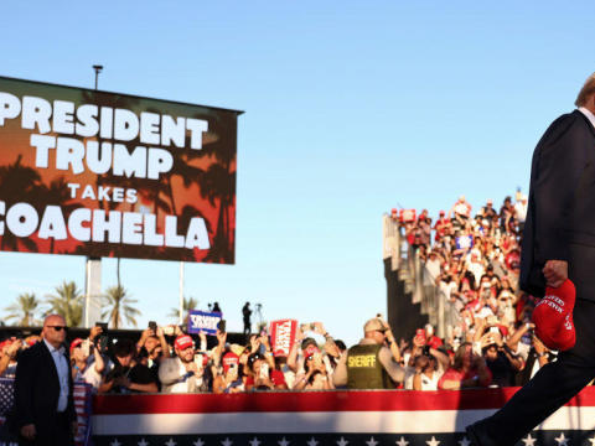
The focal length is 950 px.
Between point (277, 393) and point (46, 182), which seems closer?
point (277, 393)

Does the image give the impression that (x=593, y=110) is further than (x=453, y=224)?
No

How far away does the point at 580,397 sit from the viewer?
738cm

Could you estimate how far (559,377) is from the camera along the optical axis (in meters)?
3.88

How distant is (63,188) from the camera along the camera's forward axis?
24.2 metres

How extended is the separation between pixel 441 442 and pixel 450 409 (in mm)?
277

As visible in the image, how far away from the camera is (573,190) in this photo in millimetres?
3967

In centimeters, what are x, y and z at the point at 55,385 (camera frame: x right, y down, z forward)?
(-209, 141, 823)

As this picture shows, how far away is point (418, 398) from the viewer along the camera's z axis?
25.6 feet

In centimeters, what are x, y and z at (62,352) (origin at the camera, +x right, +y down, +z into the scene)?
(-208, 115, 847)

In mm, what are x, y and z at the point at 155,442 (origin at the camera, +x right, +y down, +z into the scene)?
(-1249, 1938, 8377)

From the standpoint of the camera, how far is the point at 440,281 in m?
23.1

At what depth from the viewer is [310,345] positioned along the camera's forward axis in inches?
506

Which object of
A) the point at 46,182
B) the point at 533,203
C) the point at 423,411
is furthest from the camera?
the point at 46,182

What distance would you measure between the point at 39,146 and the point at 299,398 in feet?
57.8

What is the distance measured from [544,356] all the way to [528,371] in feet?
2.76

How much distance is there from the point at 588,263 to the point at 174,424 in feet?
17.4

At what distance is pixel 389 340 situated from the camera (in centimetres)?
1181

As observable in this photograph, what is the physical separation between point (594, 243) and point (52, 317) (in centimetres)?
569

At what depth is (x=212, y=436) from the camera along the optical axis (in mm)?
8323

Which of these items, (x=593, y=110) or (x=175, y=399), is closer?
(x=593, y=110)

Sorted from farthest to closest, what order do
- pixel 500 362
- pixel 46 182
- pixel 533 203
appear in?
pixel 46 182
pixel 500 362
pixel 533 203

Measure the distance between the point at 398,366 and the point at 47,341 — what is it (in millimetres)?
3784
